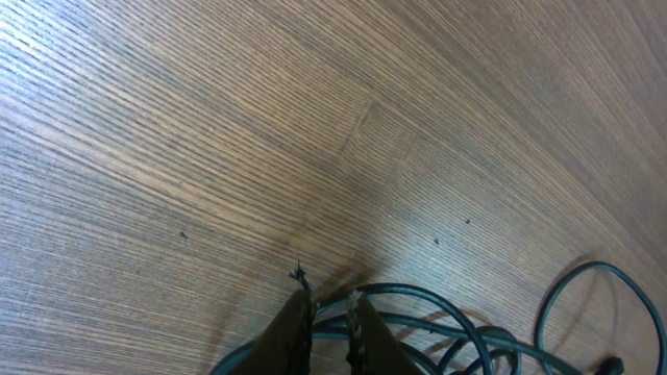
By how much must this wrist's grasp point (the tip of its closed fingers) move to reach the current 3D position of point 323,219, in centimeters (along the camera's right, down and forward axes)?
(-0.5, -1.6, 9.6)

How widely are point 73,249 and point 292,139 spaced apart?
0.110 metres

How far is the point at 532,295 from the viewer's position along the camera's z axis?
0.280 m

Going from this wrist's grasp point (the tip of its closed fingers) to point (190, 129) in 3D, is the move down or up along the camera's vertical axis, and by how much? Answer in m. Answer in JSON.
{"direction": "up", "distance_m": 0.061}

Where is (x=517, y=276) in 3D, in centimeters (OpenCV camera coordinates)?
(14.6, 7.0, 26.8)

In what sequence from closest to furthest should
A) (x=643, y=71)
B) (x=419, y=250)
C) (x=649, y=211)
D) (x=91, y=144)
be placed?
(x=91, y=144)
(x=419, y=250)
(x=643, y=71)
(x=649, y=211)

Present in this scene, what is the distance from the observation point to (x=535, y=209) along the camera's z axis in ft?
0.866

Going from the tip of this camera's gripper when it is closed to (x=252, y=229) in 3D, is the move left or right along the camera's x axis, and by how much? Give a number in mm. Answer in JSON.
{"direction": "left", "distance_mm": 41}

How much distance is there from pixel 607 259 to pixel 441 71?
10.37 inches

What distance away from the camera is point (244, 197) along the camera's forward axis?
0.171 metres

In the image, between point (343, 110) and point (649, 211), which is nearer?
point (343, 110)

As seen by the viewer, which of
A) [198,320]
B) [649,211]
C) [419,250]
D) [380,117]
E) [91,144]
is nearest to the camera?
[91,144]

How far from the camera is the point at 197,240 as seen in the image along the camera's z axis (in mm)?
165

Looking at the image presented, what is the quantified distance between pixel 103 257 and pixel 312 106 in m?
0.121

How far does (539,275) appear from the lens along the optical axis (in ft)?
0.918

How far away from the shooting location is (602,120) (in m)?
0.280

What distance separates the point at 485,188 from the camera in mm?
238

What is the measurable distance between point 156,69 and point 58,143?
5.0 centimetres

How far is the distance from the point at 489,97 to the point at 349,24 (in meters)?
0.110

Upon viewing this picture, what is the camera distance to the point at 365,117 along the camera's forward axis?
19.1 cm

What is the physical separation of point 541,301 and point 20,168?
355mm

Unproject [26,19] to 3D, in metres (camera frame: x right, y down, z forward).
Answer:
(-0.117, -0.064, 0.127)

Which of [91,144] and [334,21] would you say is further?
[334,21]

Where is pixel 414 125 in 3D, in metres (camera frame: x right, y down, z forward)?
(0.048, -0.038, 0.206)

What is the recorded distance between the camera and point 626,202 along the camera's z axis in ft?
1.036

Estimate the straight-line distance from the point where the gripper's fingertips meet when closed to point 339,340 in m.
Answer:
0.128
